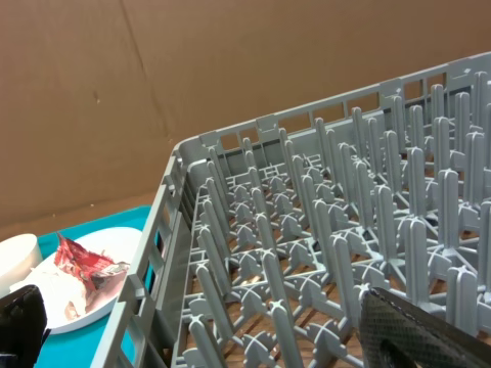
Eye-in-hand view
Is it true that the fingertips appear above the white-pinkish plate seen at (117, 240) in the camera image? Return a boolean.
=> false
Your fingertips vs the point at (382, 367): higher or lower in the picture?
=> higher
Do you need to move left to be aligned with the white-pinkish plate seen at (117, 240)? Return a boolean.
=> true
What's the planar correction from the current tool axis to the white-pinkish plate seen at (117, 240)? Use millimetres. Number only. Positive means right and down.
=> -127, 212
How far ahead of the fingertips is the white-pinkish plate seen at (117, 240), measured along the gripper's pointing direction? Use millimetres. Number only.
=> 339
